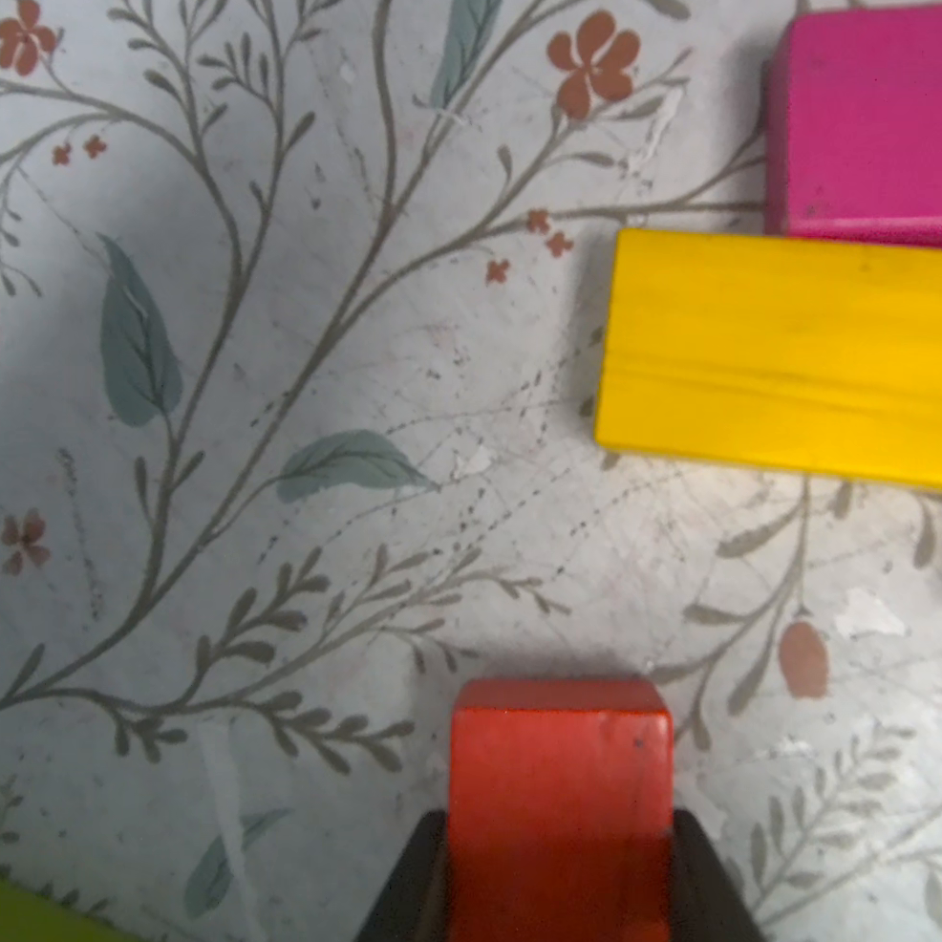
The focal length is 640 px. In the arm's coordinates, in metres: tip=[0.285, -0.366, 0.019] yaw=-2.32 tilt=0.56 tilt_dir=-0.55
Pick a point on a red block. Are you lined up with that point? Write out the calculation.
Red block: at (559, 781)
Going straight down, the gripper lands at: (550, 842)
Error right in the image ≈ 0.003 m
Error up in the image ≈ 0.013 m
Image right, in the arm's axes = (cos(yaw), sin(yaw)) = (cos(-2.32), sin(-2.32)) = (-0.681, -0.732)
Image up, in the arm's axes = (-sin(yaw), cos(yaw)) = (0.732, -0.681)
Move = error right · image right + error up · image up = 0.003 · (-0.681, -0.732) + 0.013 · (0.732, -0.681) = (0.007, -0.011) m
Goal = tip + move = (0.285, -0.366) + (0.007, -0.011) = (0.292, -0.377) m
Distance to move = √(0.007² + (-0.011)²) = 0.013 m
Lined up (within 0.02 m)? 0.013 < 0.02, so yes
